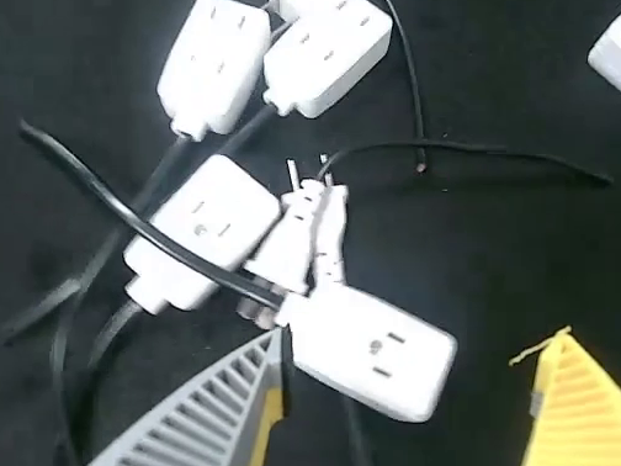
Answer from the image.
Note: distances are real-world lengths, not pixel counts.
> What is the direct line distance between the spot at pixel (336, 334) and the spot at pixel (248, 310)?
37 mm
> What distance separates the spot at pixel (237, 31) from the spot at pixel (350, 185)?
70 mm
> Okay, the spot at pixel (519, 152) versus the spot at pixel (203, 168): which one's closer to the camera?
the spot at pixel (203, 168)
> When you look at this picture and think about how far things are from the camera, which would you say is nearer, the spot at pixel (73, 183) or the spot at pixel (336, 334)?
the spot at pixel (336, 334)
> how far is the spot at pixel (519, 152) from the spot at pixel (203, 168) in real life
122 mm
> camera to the spot at pixel (350, 185) distance pls
214 mm
> Quick one: depth of the spot at pixel (237, 31)?
207 mm
> How far does the camera sit from the spot at pixel (248, 310)?
197 mm
